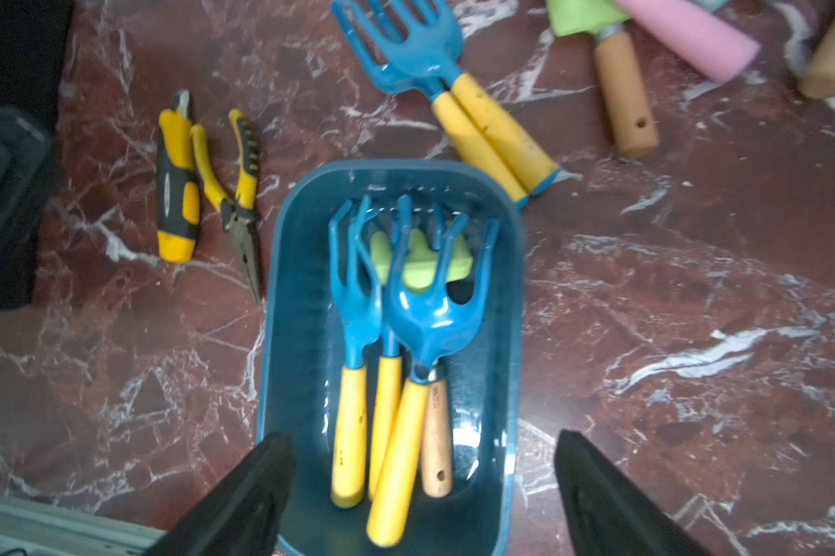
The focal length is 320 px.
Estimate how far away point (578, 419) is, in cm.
24.1
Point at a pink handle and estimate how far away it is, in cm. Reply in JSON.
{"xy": [697, 35], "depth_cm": 21.8}
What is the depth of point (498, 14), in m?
0.268
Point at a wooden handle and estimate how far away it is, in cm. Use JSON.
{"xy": [617, 61], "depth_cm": 22.6}
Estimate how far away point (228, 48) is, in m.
0.314
